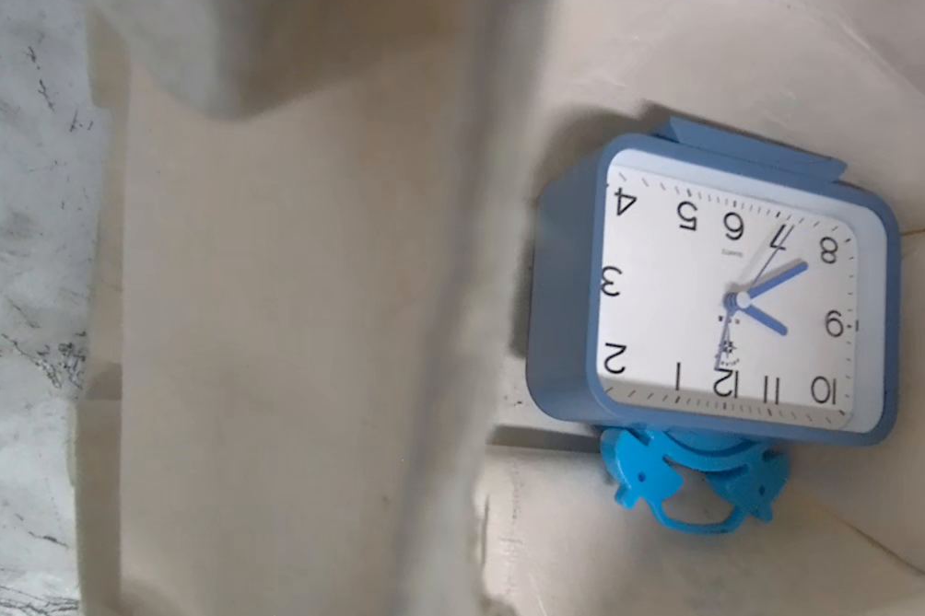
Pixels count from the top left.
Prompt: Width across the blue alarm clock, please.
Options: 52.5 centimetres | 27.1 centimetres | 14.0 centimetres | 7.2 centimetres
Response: 14.0 centimetres

